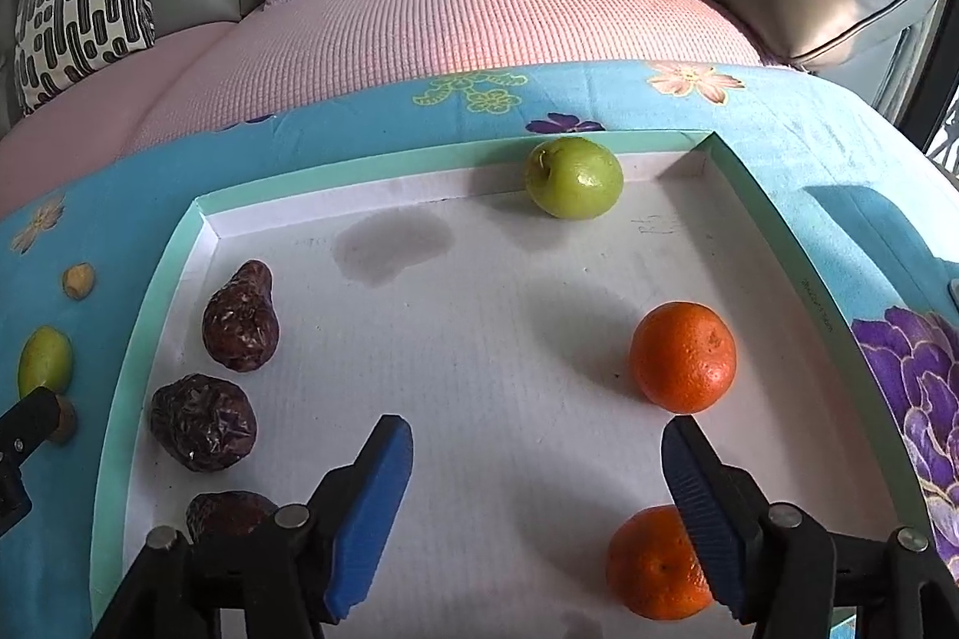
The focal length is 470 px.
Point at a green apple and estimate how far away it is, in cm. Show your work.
Position in the image: (573, 178)
Endpoints: (523, 174), (623, 183)
Size in the image = √((623 - 523)² + (183 - 174)²) = 100 px
True size ≈ 4.5 cm
Distance = focal length × true size / size in the image = 470 × 4.5 / 100 = 21.1 cm
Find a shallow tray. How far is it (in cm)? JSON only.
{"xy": [168, 282], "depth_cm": 18.0}
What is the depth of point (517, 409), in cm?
16.8
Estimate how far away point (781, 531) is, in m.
0.07
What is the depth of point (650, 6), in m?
0.42
